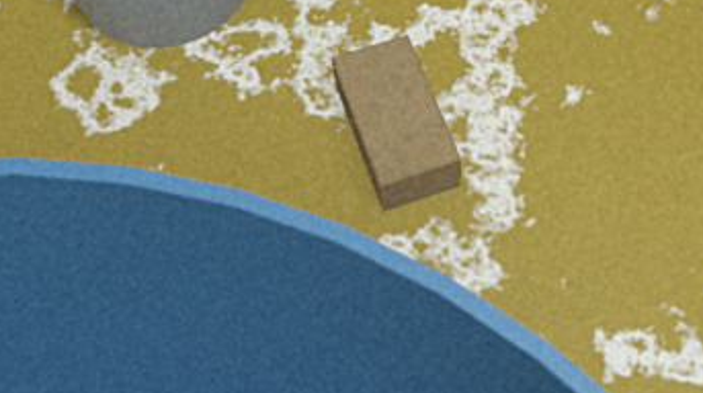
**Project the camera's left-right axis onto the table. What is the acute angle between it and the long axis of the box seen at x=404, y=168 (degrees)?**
72

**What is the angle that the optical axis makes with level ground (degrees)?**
64

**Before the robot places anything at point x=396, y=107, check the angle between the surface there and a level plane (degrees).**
0

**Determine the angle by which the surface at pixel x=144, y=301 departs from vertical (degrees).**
6

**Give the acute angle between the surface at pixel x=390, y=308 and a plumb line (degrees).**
4

